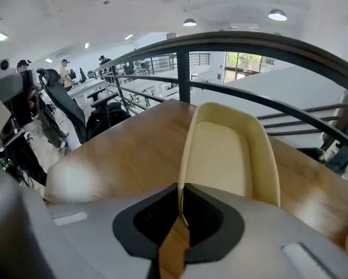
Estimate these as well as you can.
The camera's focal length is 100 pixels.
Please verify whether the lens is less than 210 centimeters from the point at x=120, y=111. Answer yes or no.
yes

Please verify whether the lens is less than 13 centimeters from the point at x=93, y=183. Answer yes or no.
no

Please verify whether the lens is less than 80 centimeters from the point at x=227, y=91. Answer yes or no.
yes

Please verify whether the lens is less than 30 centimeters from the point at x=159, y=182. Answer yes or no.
yes

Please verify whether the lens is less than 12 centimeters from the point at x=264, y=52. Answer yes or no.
no

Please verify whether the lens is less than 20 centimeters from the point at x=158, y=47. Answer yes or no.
no

